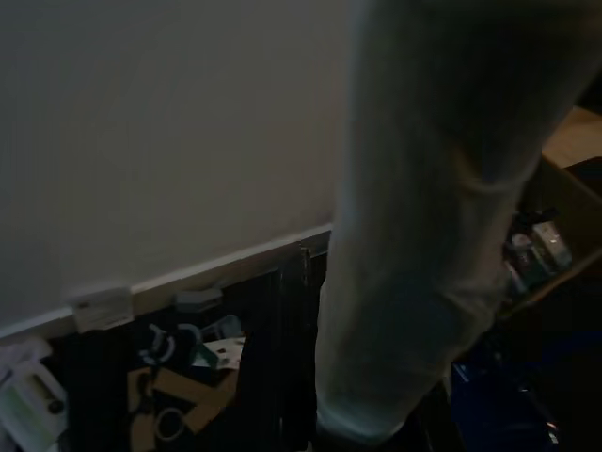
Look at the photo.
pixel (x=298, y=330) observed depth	7 centimeters.
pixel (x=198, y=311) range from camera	66 centimeters.
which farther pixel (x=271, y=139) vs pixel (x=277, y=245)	Pixel (x=277, y=245).
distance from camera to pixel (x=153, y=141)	41 centimeters.
